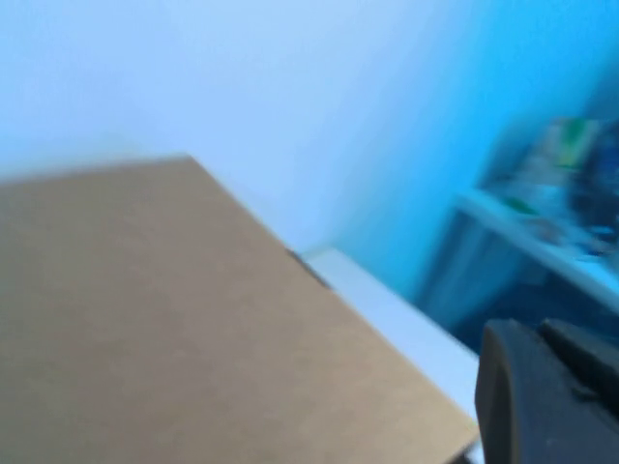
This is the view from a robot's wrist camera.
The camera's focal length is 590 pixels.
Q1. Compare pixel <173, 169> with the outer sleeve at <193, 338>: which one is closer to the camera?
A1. The outer sleeve at <193, 338>.

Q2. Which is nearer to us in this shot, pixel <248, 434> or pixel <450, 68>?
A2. Pixel <248, 434>.

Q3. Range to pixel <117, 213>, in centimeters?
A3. 46.3 centimeters.

